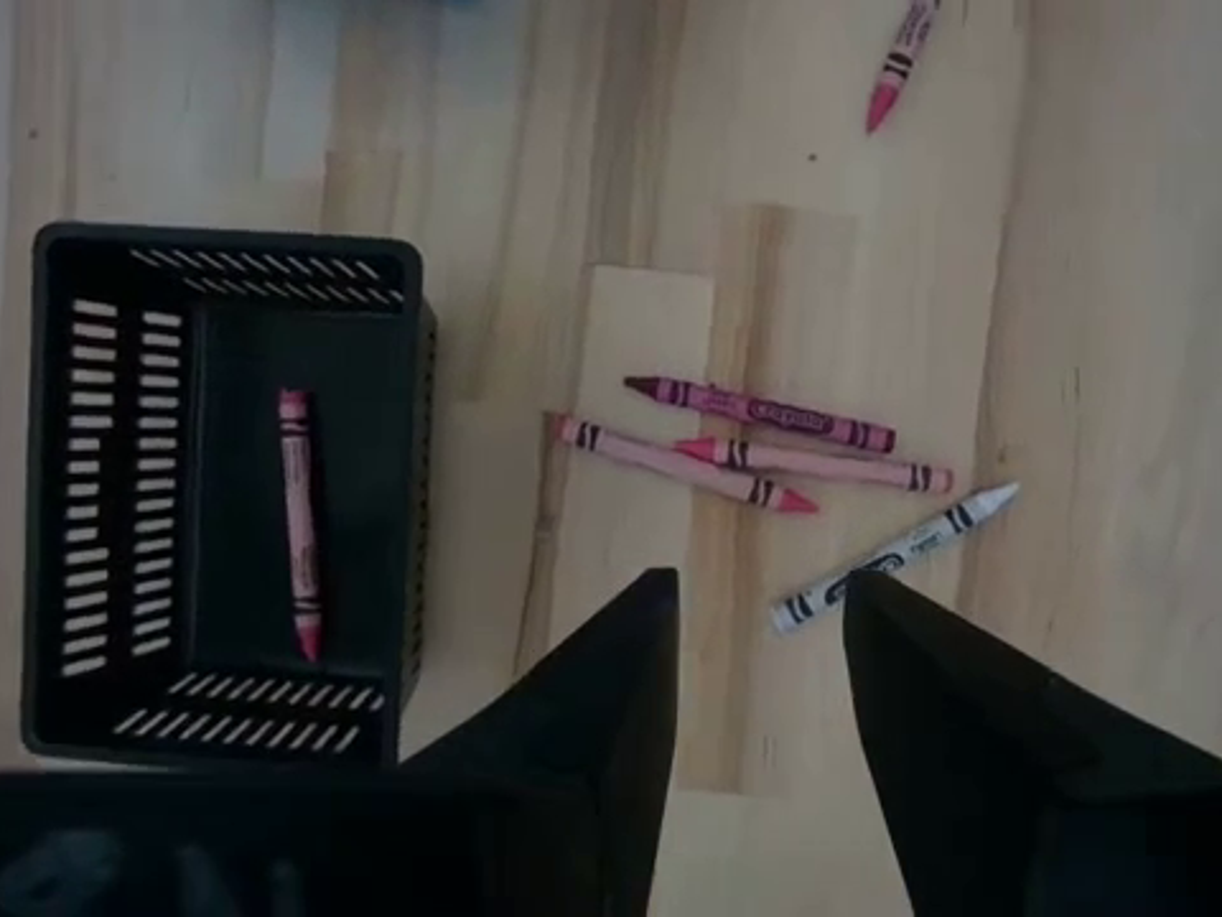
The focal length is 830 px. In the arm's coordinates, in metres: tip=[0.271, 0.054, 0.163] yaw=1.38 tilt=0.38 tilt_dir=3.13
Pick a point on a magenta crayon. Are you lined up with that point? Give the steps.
Magenta crayon: at (706, 398)
Where the gripper would land: (770, 534)
Error right in the image ≈ -0.021 m
Error up in the image ≈ 0.046 m
Image right, in the arm's axes = (cos(yaw), sin(yaw)) = (cos(1.38), sin(1.38)) = (0.190, 0.982)
Image up, in the arm's axes = (-sin(yaw), cos(yaw)) = (-0.982, 0.190)
Move = error right × image right + error up × image up = -0.021 × (0.190, 0.982) + 0.046 × (-0.982, 0.190) = (-0.049, -0.012) m
New position = tip + move = (0.271, 0.054) + (-0.049, -0.012) = (0.222, 0.042) m
Distance to move = √((-0.049)² + (-0.012)²) = 0.050 m
Lined up (within 0.02 m)? 0.050 ≥ 0.02, so no
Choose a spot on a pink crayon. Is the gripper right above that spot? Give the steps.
Pink crayon: at (744, 457)
Where the gripper would land: (770, 534)
Error right in the image ≈ -0.009 m
Error up in the image ≈ 0.027 m
Image right, in the arm's axes = (cos(yaw), sin(yaw)) = (cos(1.38), sin(1.38)) = (0.190, 0.982)
Image up, in the arm's axes = (-sin(yaw), cos(yaw)) = (-0.982, 0.190)
Move = error right × image right + error up × image up = -0.009 × (0.190, 0.982) + 0.027 × (-0.982, 0.190) = (-0.028, -0.004) m
New position = tip + move = (0.271, 0.054) + (-0.028, -0.004) = (0.243, 0.050) m
Distance to move = √((-0.028)² + (-0.004)²) = 0.028 m
Lined up (within 0.02 m)? 0.028 ≥ 0.02, so no
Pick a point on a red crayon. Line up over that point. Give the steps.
Red crayon: at (294, 398)
Where the gripper would land: (770, 534)
Error right in the image ≈ -0.160 m
Error up in the image ≈ 0.047 m
Image right, in the arm's axes = (cos(yaw), sin(yaw)) = (cos(1.38), sin(1.38)) = (0.190, 0.982)
Image up, in the arm's axes = (-sin(yaw), cos(yaw)) = (-0.982, 0.190)
Move = error right × image right + error up × image up = -0.160 × (0.190, 0.982) + 0.047 × (-0.982, 0.190) = (-0.077, -0.148) m
New position = tip + move = (0.271, 0.054) + (-0.077, -0.148) = (0.194, -0.094) m
Distance to move = √((-0.077)² + (-0.148)²) = 0.167 m
Lined up to begin with (within 0.02 m)? 0.167 ≥ 0.02, so no
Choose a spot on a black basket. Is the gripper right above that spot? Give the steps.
Black basket: at (197, 319)
Where the gripper would land: (770, 534)
Error right in the image ≈ -0.197 m
Error up in the image ≈ 0.074 m
Image right, in the arm's axes = (cos(yaw), sin(yaw)) = (cos(1.38), sin(1.38)) = (0.190, 0.982)
Image up, in the arm's axes = (-sin(yaw), cos(yaw)) = (-0.982, 0.190)
Move = error right × image right + error up × image up = -0.197 × (0.190, 0.982) + 0.074 × (-0.982, 0.190) = (-0.110, -0.179) m
New position = tip + move = (0.271, 0.054) + (-0.110, -0.179) = (0.161, -0.125) m
Distance to move = √((-0.110)² + (-0.179)²) = 0.210 m
Lined up (within 0.02 m)? 0.210 ≥ 0.02, so no
